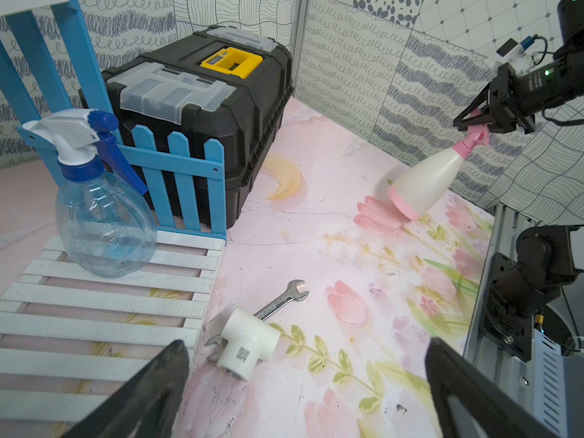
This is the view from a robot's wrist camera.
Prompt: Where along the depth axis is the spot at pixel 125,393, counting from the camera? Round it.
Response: 3 inches.

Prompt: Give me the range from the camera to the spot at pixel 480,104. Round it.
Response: 16 inches.

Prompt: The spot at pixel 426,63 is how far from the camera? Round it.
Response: 23 inches.

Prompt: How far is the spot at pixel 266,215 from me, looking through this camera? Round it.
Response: 18 inches.

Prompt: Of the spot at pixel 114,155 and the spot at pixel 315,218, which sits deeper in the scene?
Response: The spot at pixel 315,218.

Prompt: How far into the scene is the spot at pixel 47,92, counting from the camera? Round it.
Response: 10 inches.

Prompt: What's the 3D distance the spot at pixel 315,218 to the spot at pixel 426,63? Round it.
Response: 19 inches.

